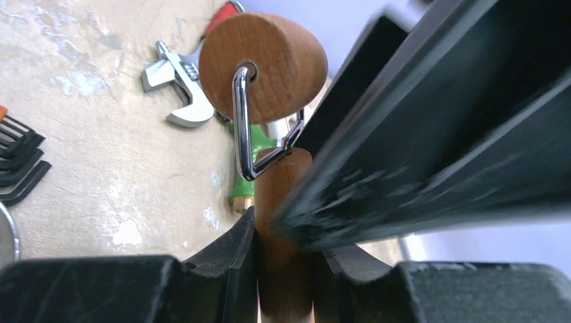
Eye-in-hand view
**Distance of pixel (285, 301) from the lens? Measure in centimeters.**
10.3 cm

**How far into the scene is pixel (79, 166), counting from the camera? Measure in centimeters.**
17.8 cm

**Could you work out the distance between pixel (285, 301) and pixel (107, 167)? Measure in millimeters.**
155 mm

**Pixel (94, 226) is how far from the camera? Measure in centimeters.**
17.2 cm

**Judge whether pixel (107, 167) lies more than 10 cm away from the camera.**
yes

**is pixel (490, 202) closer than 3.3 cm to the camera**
no

